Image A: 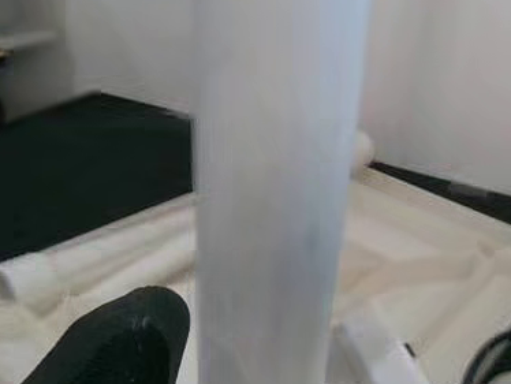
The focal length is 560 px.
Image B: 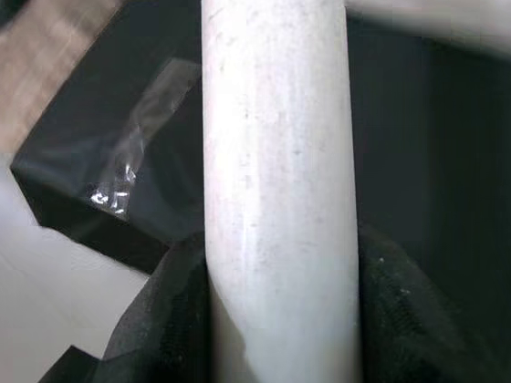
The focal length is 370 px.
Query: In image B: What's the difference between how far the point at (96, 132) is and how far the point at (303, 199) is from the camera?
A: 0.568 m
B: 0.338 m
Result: B
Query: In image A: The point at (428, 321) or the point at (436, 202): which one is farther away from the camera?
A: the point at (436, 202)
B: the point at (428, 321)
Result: A
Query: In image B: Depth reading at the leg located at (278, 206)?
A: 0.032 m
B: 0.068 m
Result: B
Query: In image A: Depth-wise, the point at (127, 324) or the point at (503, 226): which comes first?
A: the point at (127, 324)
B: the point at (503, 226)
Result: A
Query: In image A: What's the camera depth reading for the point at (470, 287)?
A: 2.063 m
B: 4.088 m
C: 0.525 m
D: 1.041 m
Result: C
